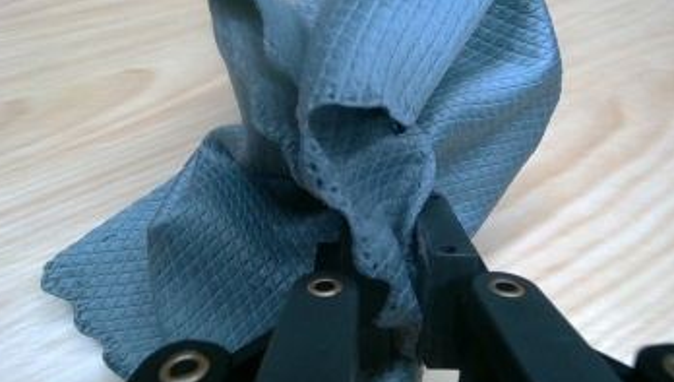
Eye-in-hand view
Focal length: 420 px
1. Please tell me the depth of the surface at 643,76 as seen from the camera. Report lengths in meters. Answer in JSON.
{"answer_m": 0.205}
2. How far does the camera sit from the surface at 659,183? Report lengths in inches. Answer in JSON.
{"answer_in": 6.7}
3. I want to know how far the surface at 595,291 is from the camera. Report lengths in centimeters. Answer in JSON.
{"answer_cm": 14.1}
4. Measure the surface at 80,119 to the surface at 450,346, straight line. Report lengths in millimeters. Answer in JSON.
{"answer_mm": 143}
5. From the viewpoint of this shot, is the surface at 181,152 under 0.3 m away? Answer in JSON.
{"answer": true}
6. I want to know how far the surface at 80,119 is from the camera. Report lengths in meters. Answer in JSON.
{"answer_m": 0.149}
